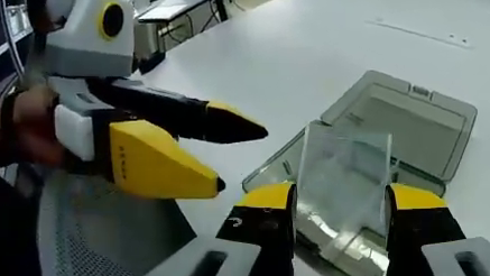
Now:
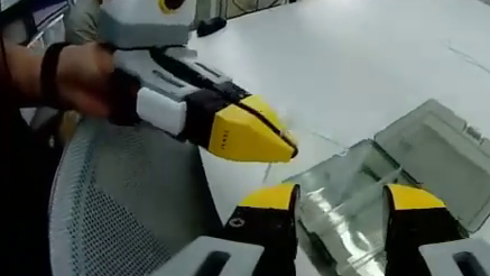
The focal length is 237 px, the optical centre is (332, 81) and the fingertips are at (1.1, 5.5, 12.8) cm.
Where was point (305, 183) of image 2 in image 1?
[269, 178]
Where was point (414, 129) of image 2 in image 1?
[361, 103]
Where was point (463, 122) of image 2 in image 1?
[407, 84]
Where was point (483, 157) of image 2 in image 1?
[438, 111]
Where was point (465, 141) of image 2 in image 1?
[415, 101]
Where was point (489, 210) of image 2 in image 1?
[458, 157]
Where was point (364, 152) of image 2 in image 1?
[314, 133]
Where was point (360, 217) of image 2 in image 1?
[331, 201]
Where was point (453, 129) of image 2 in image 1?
[399, 92]
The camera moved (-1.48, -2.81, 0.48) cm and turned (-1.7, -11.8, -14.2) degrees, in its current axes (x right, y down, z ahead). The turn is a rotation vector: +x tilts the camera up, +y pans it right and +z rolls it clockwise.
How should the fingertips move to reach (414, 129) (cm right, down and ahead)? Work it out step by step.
In image 1: (361, 103)
Lens distortion: too large to triangulate
Depth by eye ≈ 28.9 cm
Right of the camera ≈ 10.6 cm
Down from the camera ≈ 6.2 cm
From the fingertips = (right, down, depth) − fingertips = (10.6, 6.2, 28.9) − (1.1, 5.5, 12.8) = (9.5, 0.7, 16.1) cm
Is that point where the fingertips would close? no
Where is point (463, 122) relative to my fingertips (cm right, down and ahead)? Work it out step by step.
In image 1: (407, 84)
Lens distortion: too large to triangulate
Depth by eye ≈ 27.9 cm
Right of the camera ≈ 17.5 cm
Down from the camera ≈ 5.5 cm
From the fingertips = (right, down, depth) − fingertips = (17.5, 5.5, 27.9) − (1.1, 5.5, 12.8) = (16.4, 0.0, 15.1) cm
Is that point where the fingertips would close? no
